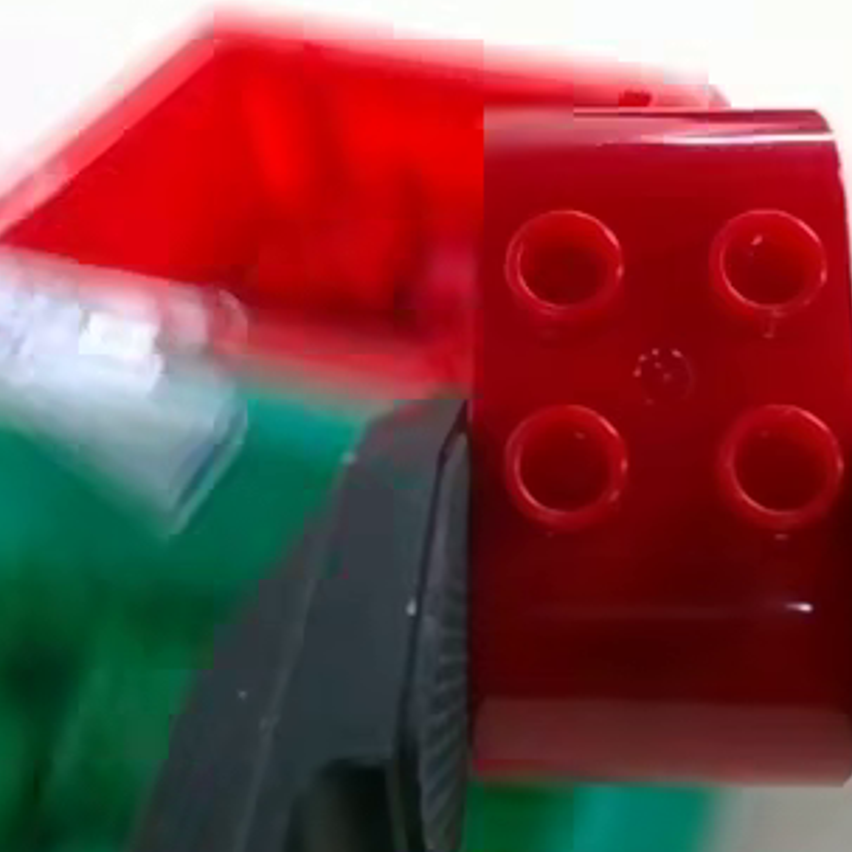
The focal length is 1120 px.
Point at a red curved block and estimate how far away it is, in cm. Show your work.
Location: (670, 454)
Opposite edges: (670, 113), (670, 777)
Apparent size = 777 - 113 = 664 px
Real size ≈ 5.2 cm
Depth = focal length * real size / apparent size = 1120 * 5.2 / 664 = 8.8 cm
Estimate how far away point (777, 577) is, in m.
0.080
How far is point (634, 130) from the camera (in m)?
0.091
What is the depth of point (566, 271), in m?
0.088
